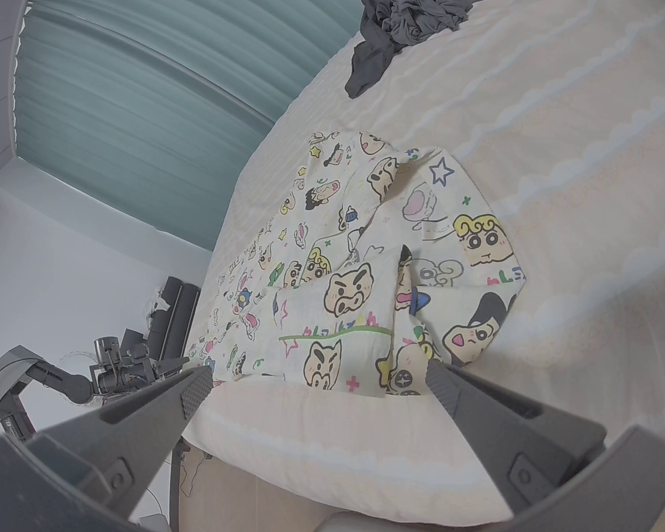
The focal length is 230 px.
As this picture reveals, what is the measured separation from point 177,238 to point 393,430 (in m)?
2.662

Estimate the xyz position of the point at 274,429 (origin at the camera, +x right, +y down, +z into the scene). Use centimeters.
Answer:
(-6.1, 18.1, 21.6)

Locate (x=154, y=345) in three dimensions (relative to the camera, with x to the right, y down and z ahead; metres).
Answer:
(-1.538, 0.723, 1.593)

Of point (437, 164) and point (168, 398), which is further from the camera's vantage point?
point (437, 164)

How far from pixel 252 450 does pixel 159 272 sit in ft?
7.720

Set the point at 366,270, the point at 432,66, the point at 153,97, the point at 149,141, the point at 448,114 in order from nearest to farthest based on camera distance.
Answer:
the point at 366,270
the point at 448,114
the point at 432,66
the point at 153,97
the point at 149,141

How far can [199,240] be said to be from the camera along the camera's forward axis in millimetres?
2236

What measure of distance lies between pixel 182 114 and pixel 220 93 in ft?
1.130

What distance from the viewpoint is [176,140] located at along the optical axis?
135.5cm

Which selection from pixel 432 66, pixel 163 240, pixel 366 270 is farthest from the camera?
pixel 163 240

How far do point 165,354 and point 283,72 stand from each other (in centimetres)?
236.5

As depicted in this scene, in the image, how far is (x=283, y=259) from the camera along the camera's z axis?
36.8 cm

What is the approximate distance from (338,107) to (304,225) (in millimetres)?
352

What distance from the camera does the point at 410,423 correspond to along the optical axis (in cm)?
13.0

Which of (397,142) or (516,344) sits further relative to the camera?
(397,142)

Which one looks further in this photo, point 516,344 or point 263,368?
point 263,368

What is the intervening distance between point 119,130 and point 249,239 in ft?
6.004

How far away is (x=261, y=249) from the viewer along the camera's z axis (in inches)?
17.83

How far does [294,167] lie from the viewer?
52.7 centimetres

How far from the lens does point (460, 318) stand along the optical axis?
0.397ft

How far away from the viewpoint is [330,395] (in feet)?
0.606

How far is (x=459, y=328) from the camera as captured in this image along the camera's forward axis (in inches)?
4.71

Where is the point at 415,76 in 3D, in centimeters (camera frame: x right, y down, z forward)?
(13.3, -28.5, 27.3)
